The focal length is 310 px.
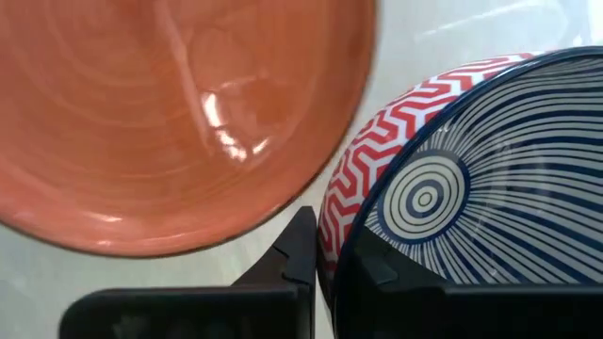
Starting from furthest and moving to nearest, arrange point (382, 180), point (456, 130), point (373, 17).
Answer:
point (373, 17), point (456, 130), point (382, 180)

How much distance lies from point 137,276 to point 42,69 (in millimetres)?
143

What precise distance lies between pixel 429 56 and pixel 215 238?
0.177 metres

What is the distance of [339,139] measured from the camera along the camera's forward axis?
17.7 cm

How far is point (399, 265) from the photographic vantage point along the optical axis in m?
0.066

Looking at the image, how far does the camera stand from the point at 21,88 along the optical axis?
18.0 cm

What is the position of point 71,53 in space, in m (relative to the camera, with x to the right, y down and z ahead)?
(-0.139, -0.071, 0.185)

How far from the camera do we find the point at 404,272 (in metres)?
0.063

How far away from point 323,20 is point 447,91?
0.123 metres

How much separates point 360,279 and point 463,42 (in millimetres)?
195

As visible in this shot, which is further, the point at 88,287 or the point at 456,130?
the point at 88,287

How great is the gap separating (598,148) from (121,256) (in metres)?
0.231

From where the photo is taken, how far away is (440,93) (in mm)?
76

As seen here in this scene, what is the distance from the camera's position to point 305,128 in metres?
0.185

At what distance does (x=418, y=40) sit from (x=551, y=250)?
0.142m

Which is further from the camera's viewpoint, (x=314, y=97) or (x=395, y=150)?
(x=314, y=97)

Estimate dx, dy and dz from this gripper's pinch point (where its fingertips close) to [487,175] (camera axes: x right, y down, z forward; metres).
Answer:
(0.068, -0.016, 0.017)

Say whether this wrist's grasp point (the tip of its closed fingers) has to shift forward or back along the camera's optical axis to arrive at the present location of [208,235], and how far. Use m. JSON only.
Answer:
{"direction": "forward", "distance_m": 0.069}

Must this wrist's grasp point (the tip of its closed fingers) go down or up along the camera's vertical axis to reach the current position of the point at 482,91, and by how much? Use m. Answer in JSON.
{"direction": "up", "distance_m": 0.037}

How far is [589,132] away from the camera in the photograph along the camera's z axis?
10.7cm

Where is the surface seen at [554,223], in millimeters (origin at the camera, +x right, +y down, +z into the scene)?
(101, 21, 120)

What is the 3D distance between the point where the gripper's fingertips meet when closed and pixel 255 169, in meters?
0.092

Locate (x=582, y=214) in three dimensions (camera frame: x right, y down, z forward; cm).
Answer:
(10.8, 1.7, 11.5)

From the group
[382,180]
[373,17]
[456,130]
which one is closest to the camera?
[382,180]

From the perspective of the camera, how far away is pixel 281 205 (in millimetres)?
179

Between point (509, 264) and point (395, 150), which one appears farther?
point (509, 264)

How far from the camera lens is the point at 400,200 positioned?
4.94 inches
